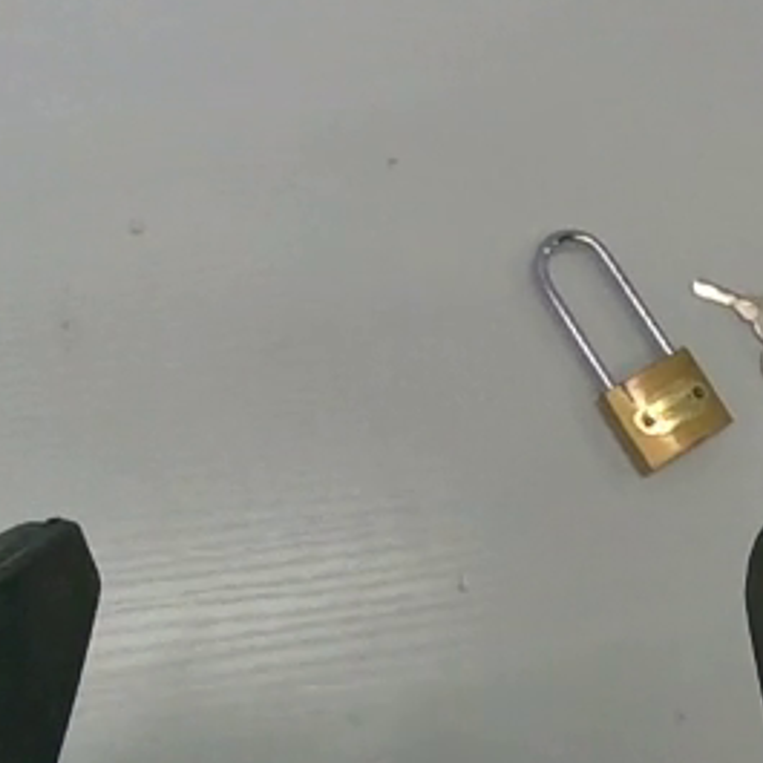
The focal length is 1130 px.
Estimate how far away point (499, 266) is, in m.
0.329
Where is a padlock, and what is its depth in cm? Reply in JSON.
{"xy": [663, 410], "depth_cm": 31.6}
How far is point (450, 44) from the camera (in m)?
0.343
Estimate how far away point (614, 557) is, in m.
0.314
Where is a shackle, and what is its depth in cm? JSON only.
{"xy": [557, 243], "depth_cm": 33.2}
